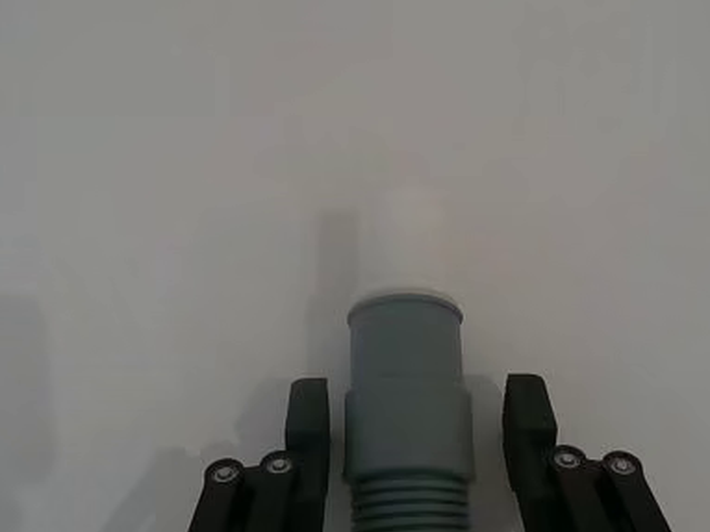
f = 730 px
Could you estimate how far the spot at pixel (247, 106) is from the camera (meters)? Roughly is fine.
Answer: 0.22 m
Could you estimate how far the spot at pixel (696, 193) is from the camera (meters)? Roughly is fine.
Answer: 0.19 m
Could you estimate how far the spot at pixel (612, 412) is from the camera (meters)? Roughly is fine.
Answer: 0.17 m
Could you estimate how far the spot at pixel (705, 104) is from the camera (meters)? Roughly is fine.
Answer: 0.20 m
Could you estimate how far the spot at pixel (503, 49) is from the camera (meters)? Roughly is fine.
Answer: 0.21 m
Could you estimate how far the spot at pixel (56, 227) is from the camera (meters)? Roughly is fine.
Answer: 0.21 m
